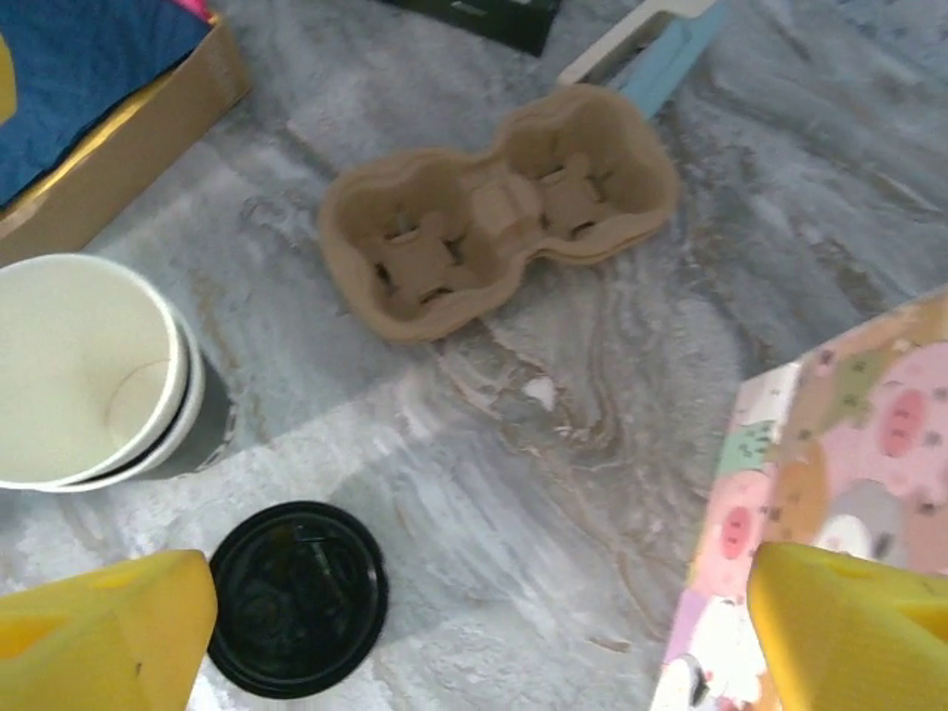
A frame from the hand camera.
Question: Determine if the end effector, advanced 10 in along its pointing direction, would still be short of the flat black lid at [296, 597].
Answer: no

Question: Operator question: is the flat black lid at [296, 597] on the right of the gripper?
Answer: no

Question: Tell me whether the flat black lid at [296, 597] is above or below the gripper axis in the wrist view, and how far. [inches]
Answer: Around 6.6 in down, I think.

